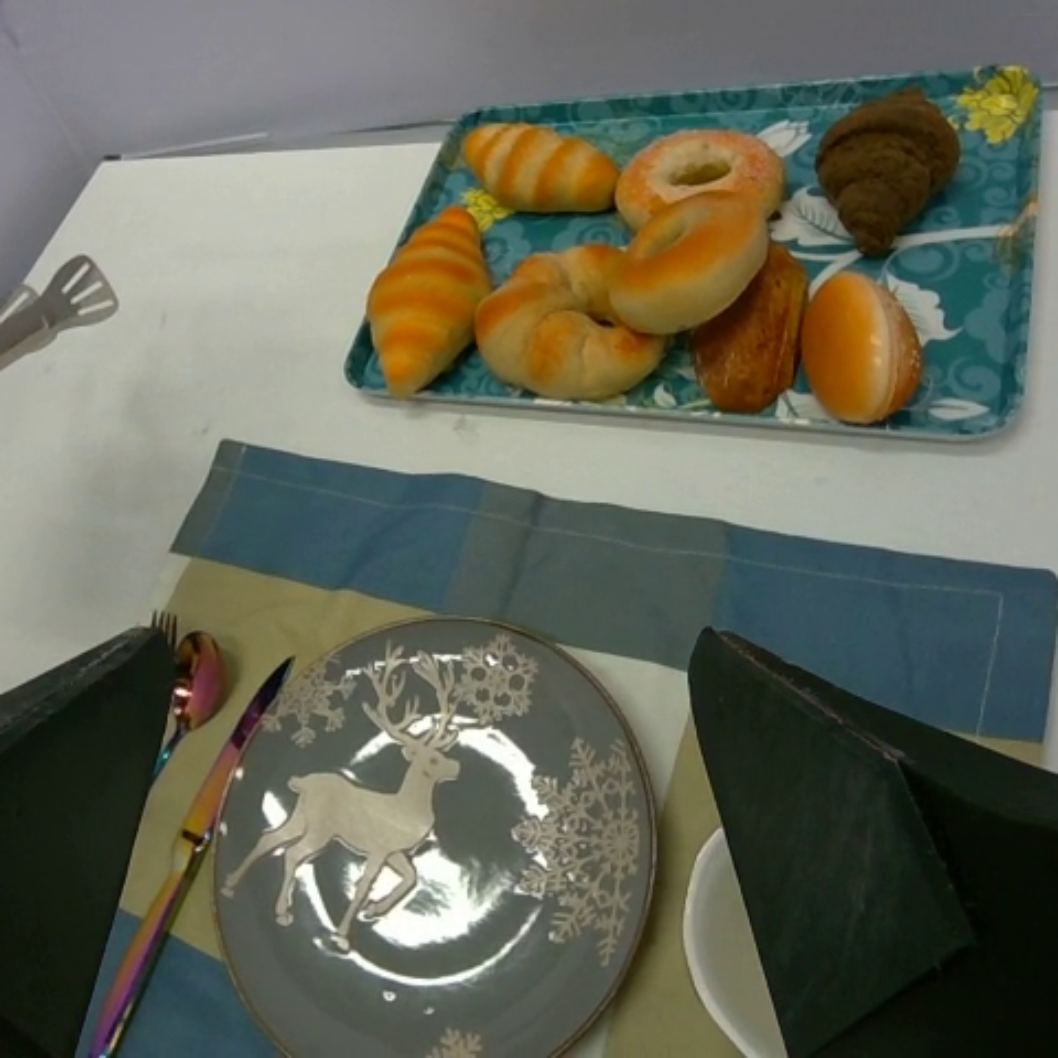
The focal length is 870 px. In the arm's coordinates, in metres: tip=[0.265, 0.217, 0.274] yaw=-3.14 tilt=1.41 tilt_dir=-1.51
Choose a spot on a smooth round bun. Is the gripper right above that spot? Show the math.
Smooth round bun: at (860, 342)
Going straight down, the gripper lands at: (639, 880)
Error right in the picture ≈ 0.135 m
Error up in the picture ≈ 0.228 m
Picture right, in the arm's axes = (cos(yaw), sin(yaw)) = (cos(-3.14), sin(-3.14)) = (-1.000, -0.002)
Picture up, in the arm's axes = (-sin(yaw), cos(yaw)) = (0.002, -1.000)
Move = error right × picture right + error up × picture up = 0.135 × (-1.000, -0.002) + 0.228 × (0.002, -1.000) = (-0.135, -0.228) m
Goal = tip + move = (0.265, 0.217) + (-0.135, -0.228) = (0.130, -0.011) m
Length of the move = √((-0.135)² + (-0.228)²) = 0.265 m
Lined up (within 0.02 m)? 0.265 ≥ 0.02, so no
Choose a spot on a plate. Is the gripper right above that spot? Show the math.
Plate: at (435, 854)
Going straight down, the gripper lands at: (639, 880)
Error right in the picture ≈ -0.093 m
Error up in the picture ≈ 0.018 m
Picture right, in the arm's axes = (cos(yaw), sin(yaw)) = (cos(-3.14), sin(-3.14)) = (-1.000, -0.002)
Picture up, in the arm's axes = (-sin(yaw), cos(yaw)) = (0.002, -1.000)
Move = error right × picture right + error up × picture up = -0.093 × (-1.000, -0.002) + 0.018 × (0.002, -1.000) = (0.093, -0.018) m
Goal = tip + move = (0.265, 0.217) + (0.093, -0.018) = (0.358, 0.199) m
Length of the move = √(0.093² + (-0.018)²) = 0.095 m
Lined up (within 0.02 m)? 0.095 ≥ 0.02, so no
